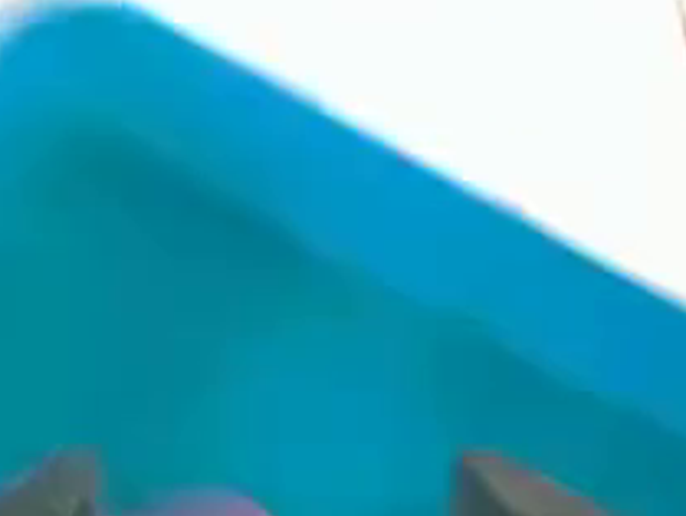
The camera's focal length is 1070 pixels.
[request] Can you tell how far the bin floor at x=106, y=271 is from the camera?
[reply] I'd say 22.3 centimeters.
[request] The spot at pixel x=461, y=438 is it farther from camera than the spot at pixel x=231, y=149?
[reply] yes
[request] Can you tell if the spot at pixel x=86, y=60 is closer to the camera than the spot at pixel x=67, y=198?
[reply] yes
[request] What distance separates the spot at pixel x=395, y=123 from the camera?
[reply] 24.8 centimeters from the camera.
